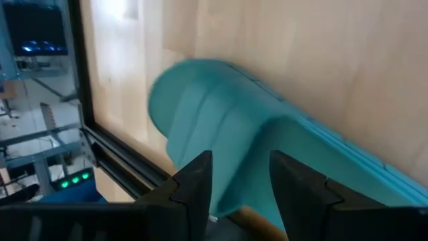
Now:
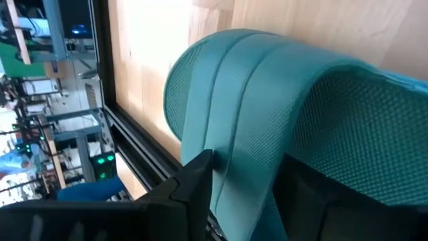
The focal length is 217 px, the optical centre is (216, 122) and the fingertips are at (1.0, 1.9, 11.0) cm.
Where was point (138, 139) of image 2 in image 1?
[122, 153]
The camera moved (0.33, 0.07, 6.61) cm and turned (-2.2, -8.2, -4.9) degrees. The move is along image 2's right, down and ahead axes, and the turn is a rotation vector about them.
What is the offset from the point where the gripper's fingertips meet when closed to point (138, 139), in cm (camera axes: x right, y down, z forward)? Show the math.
Match in image 1: (122, 153)
Lens distortion: small
Without the rotation = (122, 153) rotated by (2.2, 8.2, 4.9) degrees = (155, 137)
Parallax in x = 155 - 138 = 17 px
Pixels from centre = 155 - 216 = -61 px
Depth = (focal length * move right - pixels from centre * move ahead) / parallax = (217 * 0.33 - (-61) * 6.61) / 17 = (71.61 - (-403.21)) / 17 = 474.82 / 17 = 27.9 cm
Right of the camera = (x - centre x) * depth / focal length = (138 - 216) * 27.9 / 217 = -10.0 cm
Down from the camera = (y - centre y) * depth / focal length = (139 - 122) * 27.9 / 217 = 2.2 cm
From the fingertips = (right, down, depth) - fingertips = (-10.0, 2.2, 27.9) - (1.0, 1.9, 11.0) = (-11.0, 0.3, 16.9) cm
Would closing now pinch that exact spot? no
